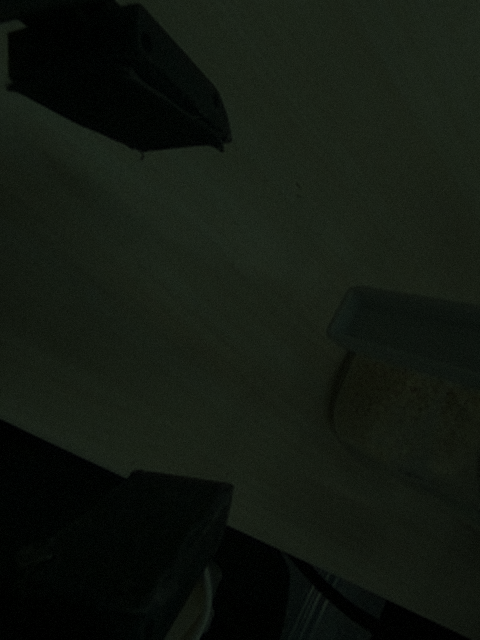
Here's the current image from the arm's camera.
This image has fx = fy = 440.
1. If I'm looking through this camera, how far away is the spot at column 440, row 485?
About 14.9 cm.
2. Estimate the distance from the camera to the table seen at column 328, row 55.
Roughly 15.9 cm from the viewpoint.
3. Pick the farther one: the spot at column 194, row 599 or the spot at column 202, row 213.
Looks like the spot at column 194, row 599.
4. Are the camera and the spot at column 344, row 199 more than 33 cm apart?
No.
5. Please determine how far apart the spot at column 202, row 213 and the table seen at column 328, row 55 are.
roughly 8.4 cm
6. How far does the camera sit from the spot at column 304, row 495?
Roughly 18.9 cm.
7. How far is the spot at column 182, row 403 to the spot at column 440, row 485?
Looks like 9.0 cm.
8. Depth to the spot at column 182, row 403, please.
The camera is 14.9 cm from the spot at column 182, row 403.
